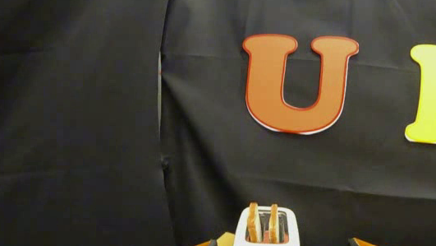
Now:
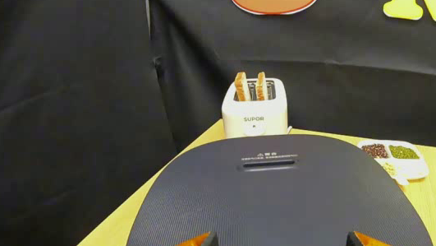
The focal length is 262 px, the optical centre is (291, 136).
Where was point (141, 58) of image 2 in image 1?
[148, 154]
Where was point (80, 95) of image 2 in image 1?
[81, 183]
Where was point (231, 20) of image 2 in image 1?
[245, 132]
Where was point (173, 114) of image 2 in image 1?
[177, 216]
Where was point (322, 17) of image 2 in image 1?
[341, 139]
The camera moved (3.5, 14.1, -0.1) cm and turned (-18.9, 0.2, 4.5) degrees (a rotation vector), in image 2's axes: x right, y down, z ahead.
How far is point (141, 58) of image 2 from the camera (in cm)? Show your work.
Match in image 1: (148, 154)
Lens distortion: too large to triangulate
Depth by eye ≈ 69.8 cm
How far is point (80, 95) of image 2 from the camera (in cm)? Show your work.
Match in image 1: (81, 183)
Lens distortion: too large to triangulate
Depth by eye ≈ 55.2 cm
